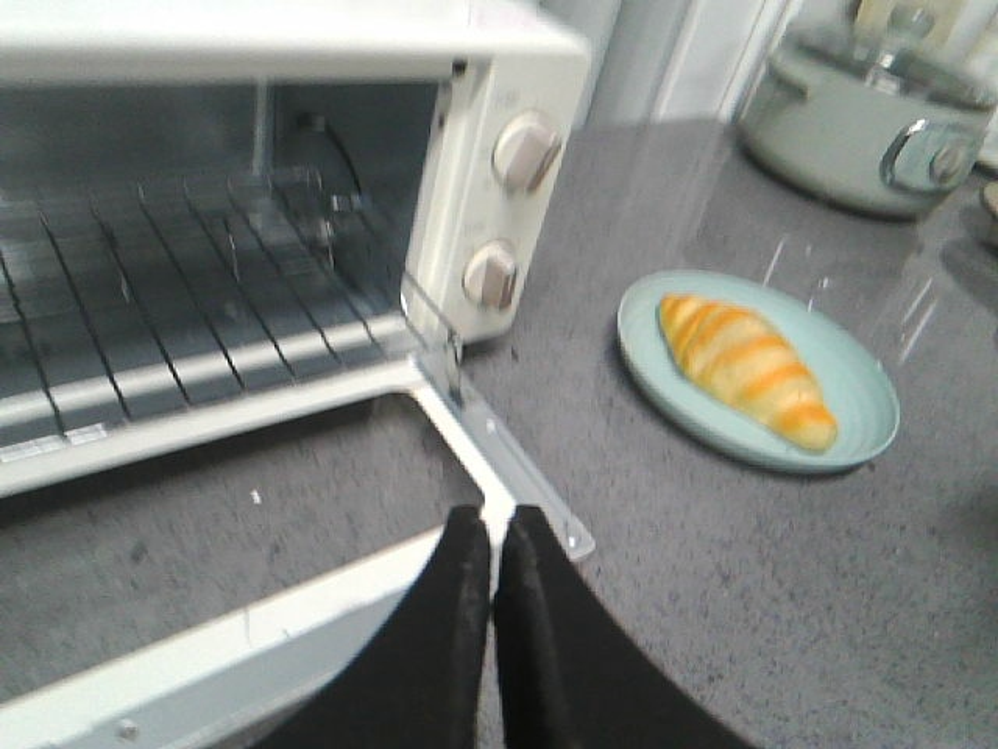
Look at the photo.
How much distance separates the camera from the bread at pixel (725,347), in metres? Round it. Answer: Maybe 0.52 metres.
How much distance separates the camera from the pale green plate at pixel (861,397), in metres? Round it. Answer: Maybe 0.56 metres.
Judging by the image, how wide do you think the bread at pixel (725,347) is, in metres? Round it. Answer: Somewhere near 0.06 metres.
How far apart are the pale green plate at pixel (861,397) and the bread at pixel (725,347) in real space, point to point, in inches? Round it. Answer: ~5 inches
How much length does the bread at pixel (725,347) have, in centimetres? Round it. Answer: It's 14 centimetres long.
